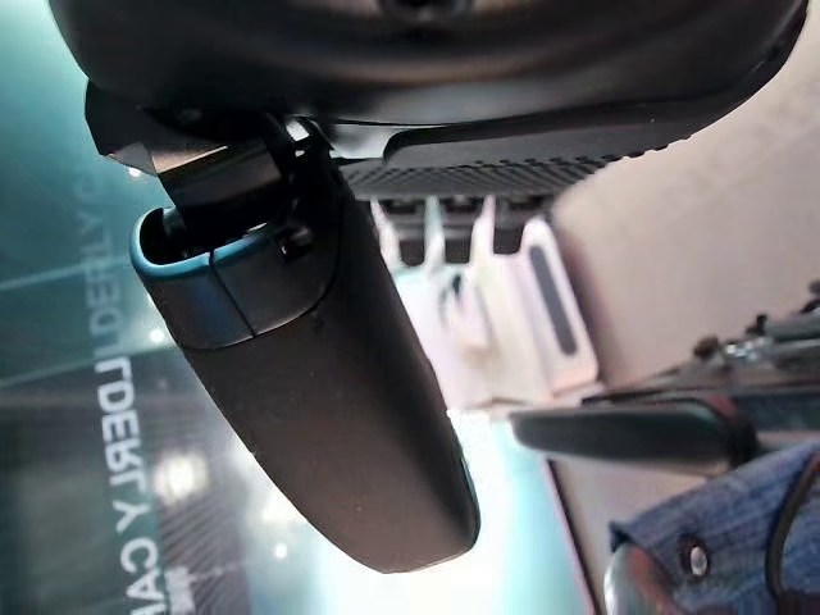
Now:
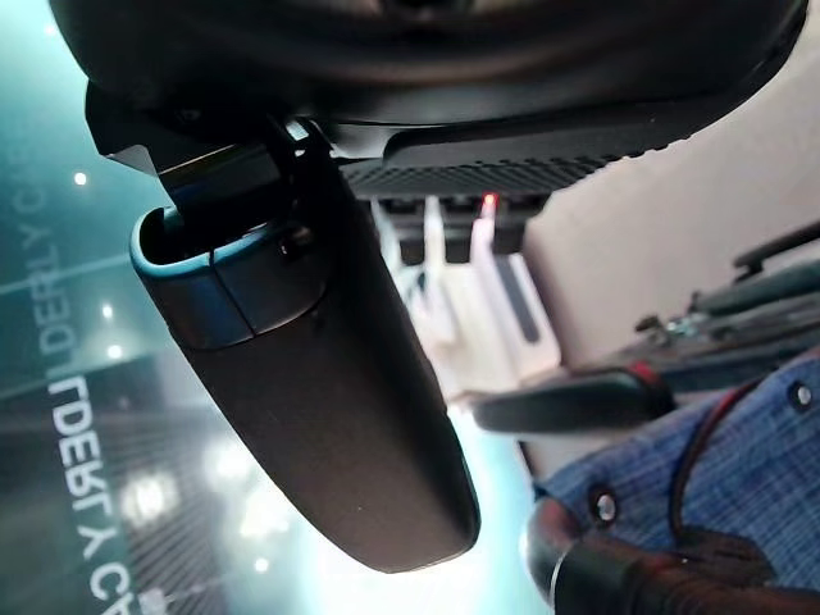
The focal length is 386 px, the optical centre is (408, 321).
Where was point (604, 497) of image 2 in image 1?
[695, 550]
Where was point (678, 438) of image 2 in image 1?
[776, 488]
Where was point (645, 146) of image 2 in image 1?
on the gripper
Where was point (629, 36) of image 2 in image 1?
on the gripper
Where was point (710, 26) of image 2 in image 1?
on the gripper
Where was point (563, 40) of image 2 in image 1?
on the gripper
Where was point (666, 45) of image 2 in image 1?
on the gripper
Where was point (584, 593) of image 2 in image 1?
out of view
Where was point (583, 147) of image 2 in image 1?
on the gripper
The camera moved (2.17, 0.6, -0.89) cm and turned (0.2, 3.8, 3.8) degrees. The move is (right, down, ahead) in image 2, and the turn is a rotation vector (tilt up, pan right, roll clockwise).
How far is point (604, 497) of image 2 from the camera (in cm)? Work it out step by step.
In image 1: (695, 550)
Lens distortion: small
Without the rotation = (695, 550) rotated by (-0.2, -3.8, -3.8) degrees = (671, 523)
Parallax in x = 671 - 604 = 67 px
Pixels from centre = 671 - 408 = 263 px
Depth = (focal length * move right - pixels from centre * move ahead) / parallax = (386 * 2.17 - 263 * (-0.89)) / 67 = (837.62 - (-234.07)) / 67 = 1071.69 / 67 = 16.0 cm
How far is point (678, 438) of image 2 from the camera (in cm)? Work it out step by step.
In image 1: (776, 488)
Lens distortion: small
Without the rotation = (776, 488) rotated by (-0.2, -3.8, -3.8) degrees = (740, 457)
Parallax in x = 740 - 678 = 62 px
Pixels from centre = 740 - 408 = 332 px
Depth = (focal length * move right - pixels from centre * move ahead) / parallax = (386 * 2.17 - 332 * (-0.89)) / 62 = (837.62 - (-295.48)) / 62 = 1133.1 / 62 = 18.3 cm
